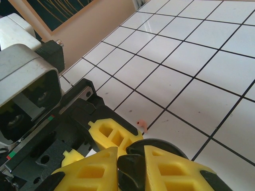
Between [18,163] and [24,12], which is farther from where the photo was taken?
[24,12]

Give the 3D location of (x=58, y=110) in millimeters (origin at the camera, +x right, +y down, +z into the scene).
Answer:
(-57, 11, 130)

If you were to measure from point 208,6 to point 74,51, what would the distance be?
1.654 feet

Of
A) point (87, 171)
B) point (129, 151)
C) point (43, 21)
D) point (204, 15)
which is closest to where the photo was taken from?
point (87, 171)

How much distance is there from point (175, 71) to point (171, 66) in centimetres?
2.0

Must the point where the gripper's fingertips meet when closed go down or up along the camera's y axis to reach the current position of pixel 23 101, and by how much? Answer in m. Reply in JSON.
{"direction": "up", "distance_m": 0.032}

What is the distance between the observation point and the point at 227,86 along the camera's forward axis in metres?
0.310

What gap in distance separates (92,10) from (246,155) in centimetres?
66.2

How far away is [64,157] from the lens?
107 mm

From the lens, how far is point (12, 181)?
0.116 meters

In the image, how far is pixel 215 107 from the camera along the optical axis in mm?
294

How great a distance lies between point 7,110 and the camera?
2.76 inches

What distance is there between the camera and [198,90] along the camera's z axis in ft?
1.079

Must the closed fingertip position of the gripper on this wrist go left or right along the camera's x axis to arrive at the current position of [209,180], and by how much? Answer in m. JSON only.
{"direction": "right", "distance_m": 0.027}

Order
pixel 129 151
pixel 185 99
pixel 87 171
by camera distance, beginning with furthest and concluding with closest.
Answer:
pixel 185 99 → pixel 129 151 → pixel 87 171

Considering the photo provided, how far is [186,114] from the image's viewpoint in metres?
0.307

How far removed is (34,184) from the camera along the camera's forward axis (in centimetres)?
12.1

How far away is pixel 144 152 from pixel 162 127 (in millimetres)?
241

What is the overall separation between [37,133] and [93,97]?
0.203ft

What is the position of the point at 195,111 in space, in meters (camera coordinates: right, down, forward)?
(0.132, 0.027, 0.305)

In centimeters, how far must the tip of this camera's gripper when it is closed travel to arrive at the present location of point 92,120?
4.6

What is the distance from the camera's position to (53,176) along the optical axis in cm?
6.1

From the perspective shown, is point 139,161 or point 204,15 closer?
point 139,161

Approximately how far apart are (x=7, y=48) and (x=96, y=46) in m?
0.563

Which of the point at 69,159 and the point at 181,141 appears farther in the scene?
the point at 181,141

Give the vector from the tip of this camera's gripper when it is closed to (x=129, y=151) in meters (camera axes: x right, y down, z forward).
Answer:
(-0.001, 0.002, 0.011)

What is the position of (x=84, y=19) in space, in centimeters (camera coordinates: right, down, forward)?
(-16.7, -30.5, 61.9)
